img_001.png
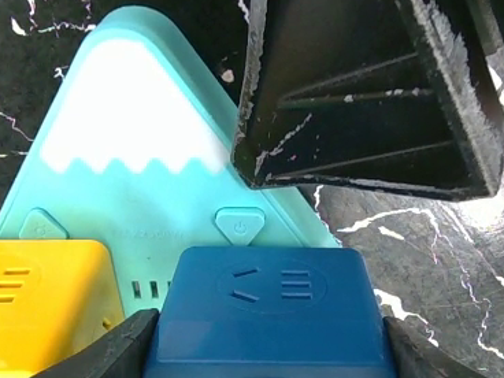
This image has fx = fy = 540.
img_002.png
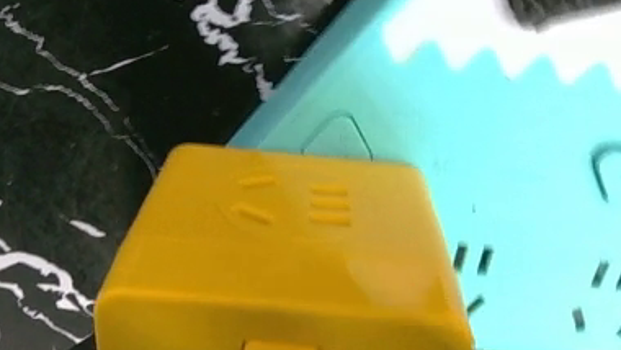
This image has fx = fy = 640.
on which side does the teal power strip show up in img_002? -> right
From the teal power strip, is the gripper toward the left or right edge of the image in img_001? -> right
